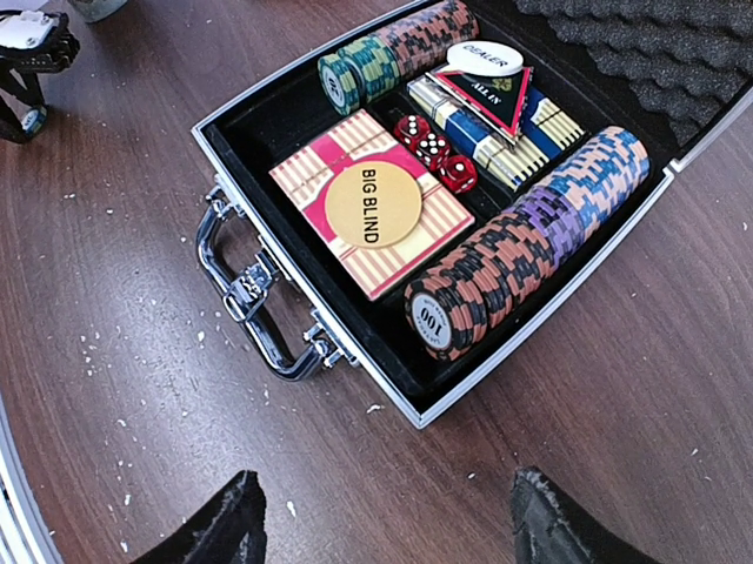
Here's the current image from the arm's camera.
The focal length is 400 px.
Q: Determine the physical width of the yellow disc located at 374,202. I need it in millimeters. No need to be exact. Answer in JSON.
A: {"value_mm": 47}
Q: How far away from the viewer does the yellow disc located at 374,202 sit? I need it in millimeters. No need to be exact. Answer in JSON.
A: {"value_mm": 191}
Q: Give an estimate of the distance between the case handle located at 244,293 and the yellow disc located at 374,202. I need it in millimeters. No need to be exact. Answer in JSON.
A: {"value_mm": 77}
